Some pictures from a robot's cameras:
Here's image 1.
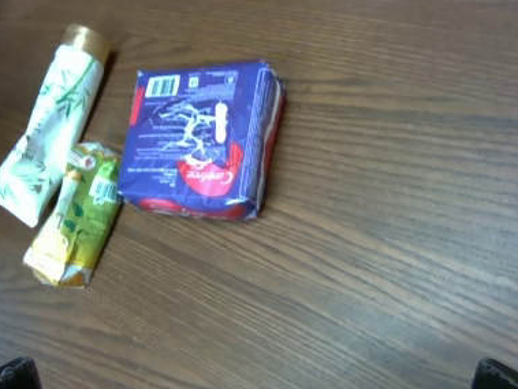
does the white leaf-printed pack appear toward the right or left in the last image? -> left
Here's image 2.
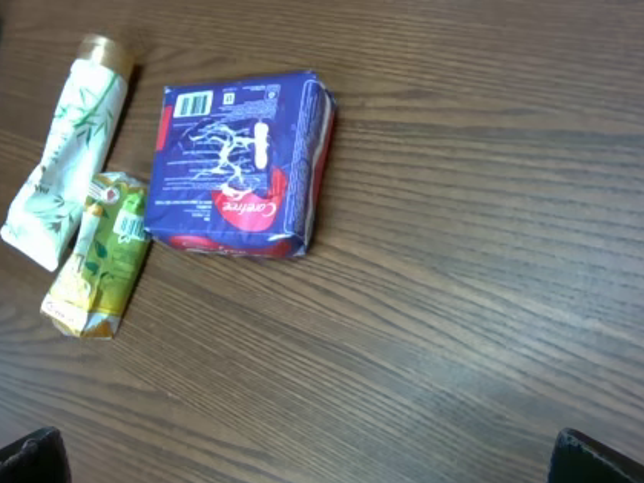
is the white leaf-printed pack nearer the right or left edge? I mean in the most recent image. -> left
